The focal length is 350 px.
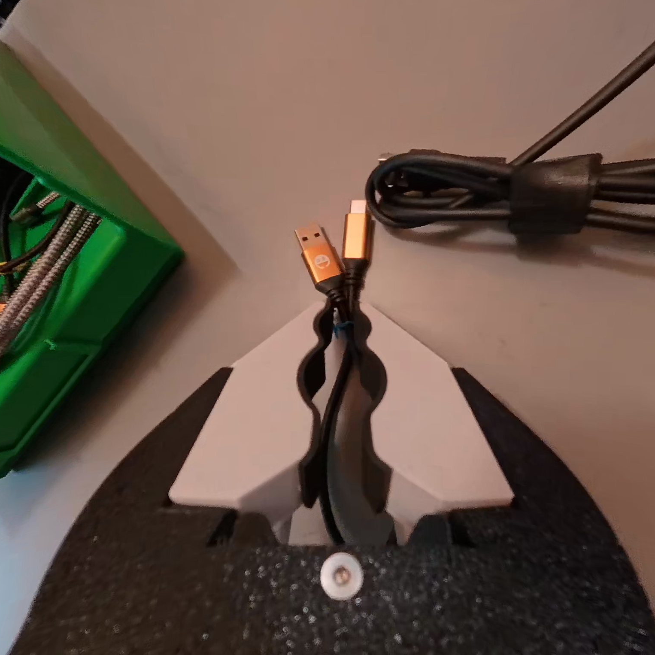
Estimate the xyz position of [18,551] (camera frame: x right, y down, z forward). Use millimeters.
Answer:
(-187, 138, 217)

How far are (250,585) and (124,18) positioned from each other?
12.75 inches

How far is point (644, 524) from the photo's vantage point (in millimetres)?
111

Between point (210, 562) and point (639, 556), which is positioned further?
point (639, 556)

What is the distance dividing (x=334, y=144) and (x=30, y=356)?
0.546 feet

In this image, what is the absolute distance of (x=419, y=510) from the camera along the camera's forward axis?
0.06m

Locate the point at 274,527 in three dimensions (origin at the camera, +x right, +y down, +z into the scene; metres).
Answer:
(-0.011, 0.042, 0.071)

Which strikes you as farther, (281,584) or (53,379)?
(53,379)

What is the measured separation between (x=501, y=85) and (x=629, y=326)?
11.2 cm

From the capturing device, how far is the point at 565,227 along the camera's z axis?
0.363ft

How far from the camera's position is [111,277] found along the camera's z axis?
6.01 inches

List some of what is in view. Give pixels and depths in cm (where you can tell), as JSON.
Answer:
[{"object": "green bin", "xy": [22, 119]}, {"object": "grey table", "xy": [244, 105], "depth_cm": 19.5}, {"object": "thin black cable", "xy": [330, 419]}]

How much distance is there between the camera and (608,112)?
0.13 metres

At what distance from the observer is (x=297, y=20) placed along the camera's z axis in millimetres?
189

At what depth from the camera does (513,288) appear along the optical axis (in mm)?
136

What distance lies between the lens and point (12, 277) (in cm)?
23.5

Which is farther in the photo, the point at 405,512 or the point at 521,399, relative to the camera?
the point at 521,399

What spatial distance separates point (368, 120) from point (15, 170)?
0.746 feet
